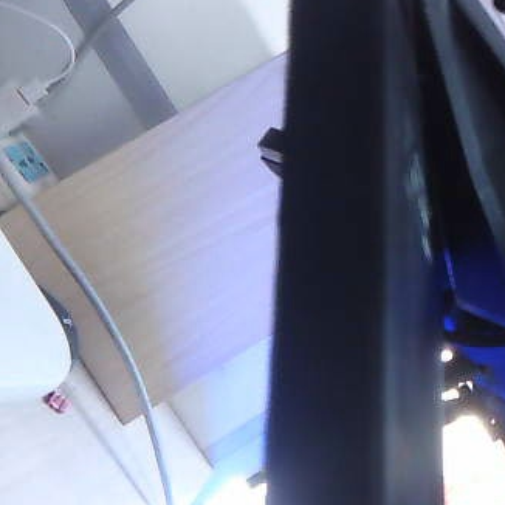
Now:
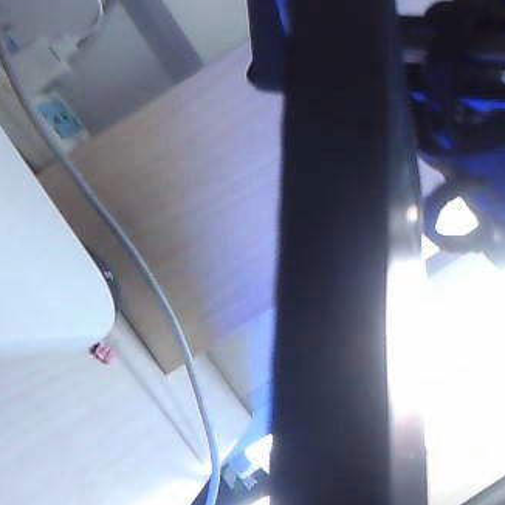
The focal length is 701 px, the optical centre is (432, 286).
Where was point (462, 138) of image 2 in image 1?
moved
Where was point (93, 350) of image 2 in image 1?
[47, 399]
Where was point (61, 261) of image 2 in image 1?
[16, 307]
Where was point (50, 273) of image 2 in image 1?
[3, 319]
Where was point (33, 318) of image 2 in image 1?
out of view
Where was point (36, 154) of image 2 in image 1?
out of view
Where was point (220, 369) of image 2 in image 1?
[181, 419]
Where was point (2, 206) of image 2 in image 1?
out of view
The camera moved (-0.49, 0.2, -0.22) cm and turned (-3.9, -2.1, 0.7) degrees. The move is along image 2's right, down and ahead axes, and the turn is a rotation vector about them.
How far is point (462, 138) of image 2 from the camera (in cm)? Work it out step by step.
Match in image 1: it moved, so can't triangulate
Estimated depth: about 25.5 cm
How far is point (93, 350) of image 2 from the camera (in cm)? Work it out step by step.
Match in image 1: (47, 399)
Lens distortion: small
Corrected for the turn = (47, 399) rotated by (3.9, 2.1, -0.7) degrees = (84, 353)
Parallax in x = 84 - 93 = -9 px, too small to triangulate
Estimated depth: about 51.4 cm
